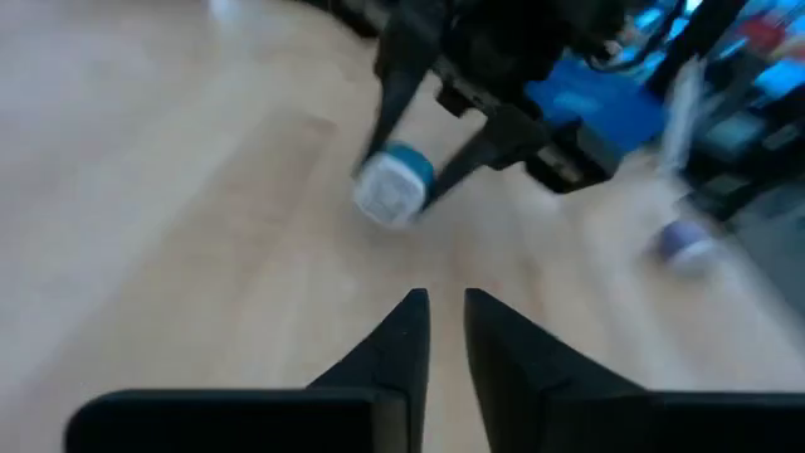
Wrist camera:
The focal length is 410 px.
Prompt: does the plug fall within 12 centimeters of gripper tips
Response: Yes

